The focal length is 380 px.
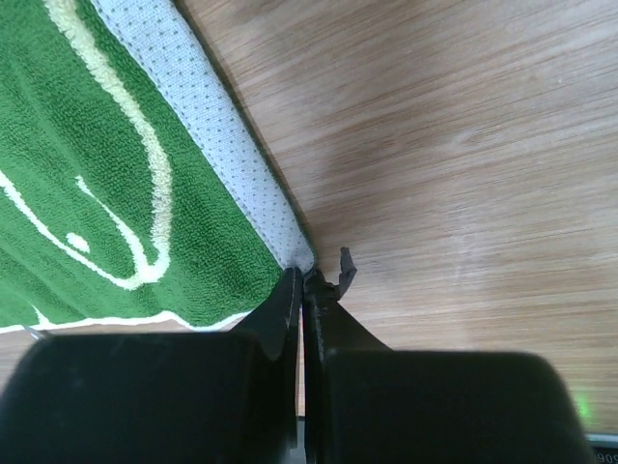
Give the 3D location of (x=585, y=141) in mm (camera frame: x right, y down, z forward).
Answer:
(67, -22, 91)

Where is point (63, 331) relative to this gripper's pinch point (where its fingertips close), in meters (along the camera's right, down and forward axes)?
(-0.171, 0.052, 0.114)

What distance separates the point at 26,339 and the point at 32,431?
13.59 inches

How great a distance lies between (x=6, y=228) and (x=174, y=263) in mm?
90

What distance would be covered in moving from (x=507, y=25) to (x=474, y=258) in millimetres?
70

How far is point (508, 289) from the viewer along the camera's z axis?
0.13 metres

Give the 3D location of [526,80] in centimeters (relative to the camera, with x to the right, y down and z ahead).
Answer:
(4.9, -3.4, 8.5)

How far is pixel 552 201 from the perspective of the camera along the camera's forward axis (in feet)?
0.34

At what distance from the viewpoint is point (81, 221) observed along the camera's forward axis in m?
0.16

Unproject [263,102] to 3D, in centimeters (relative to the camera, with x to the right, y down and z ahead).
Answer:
(-1.3, -3.6, 10.5)

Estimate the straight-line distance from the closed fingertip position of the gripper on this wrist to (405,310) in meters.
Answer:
0.04

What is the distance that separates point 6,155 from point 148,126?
0.219 ft

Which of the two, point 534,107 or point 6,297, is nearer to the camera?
point 534,107

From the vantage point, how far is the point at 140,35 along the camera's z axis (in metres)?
0.10

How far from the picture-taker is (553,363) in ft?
0.50

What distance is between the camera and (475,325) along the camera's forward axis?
147mm

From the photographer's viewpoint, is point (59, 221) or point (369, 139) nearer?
point (369, 139)

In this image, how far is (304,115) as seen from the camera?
10.5 cm

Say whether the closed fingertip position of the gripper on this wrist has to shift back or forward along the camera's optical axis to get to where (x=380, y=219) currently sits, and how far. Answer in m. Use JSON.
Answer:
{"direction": "back", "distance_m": 0.026}

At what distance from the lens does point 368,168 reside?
0.11 m

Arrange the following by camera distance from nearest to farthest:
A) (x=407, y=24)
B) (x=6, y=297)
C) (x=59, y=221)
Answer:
(x=407, y=24) → (x=59, y=221) → (x=6, y=297)

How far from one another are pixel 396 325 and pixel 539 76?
107 millimetres

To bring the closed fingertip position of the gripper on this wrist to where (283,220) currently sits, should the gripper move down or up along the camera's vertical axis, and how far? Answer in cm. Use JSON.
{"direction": "up", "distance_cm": 2.2}

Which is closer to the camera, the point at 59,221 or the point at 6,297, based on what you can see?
the point at 59,221

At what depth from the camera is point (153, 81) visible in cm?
10.4

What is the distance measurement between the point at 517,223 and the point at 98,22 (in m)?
0.13

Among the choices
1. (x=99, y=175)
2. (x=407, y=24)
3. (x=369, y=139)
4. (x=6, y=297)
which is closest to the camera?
(x=407, y=24)
